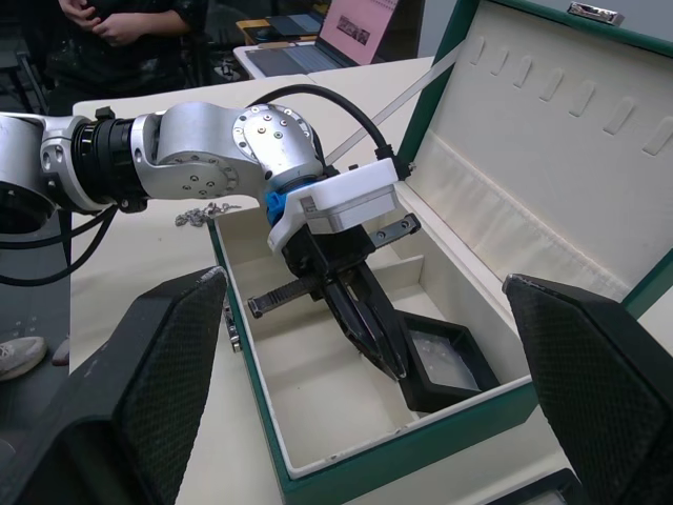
In camera coordinates, point <284, 399> has a depth of 282 mm.
Of the two, point <561, 196> and point <89, 222>, the one nearest the camera is point <561, 196>.
As the crow flies, point <549, 257> to point <29, 74> is 1424 mm.
The z-distance from the camera to point <320, 379> is 293 mm.
